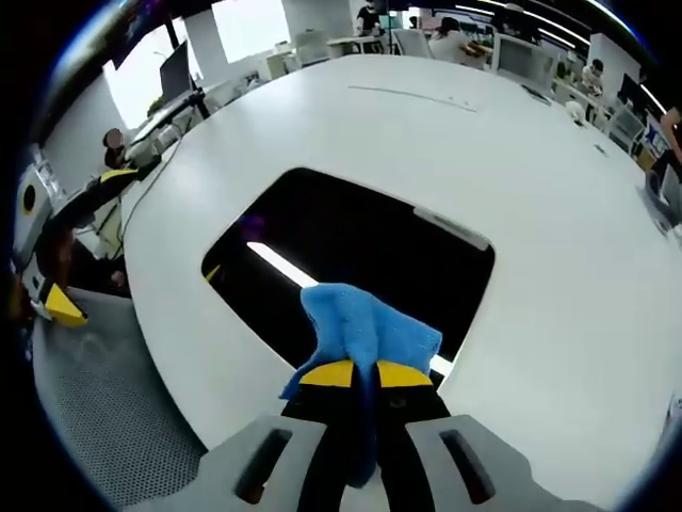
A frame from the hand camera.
Operator: Give the depth of the blue cleaning cloth at (x=368, y=336) relative to the camera.
Robot: 11.2 cm
Operator: Give the depth of pixel (x=383, y=109) relative to the camera.
Robot: 31.7 cm
Operator: Give the depth of pixel (x=377, y=386) relative to the camera.
Robot: 8.5 cm
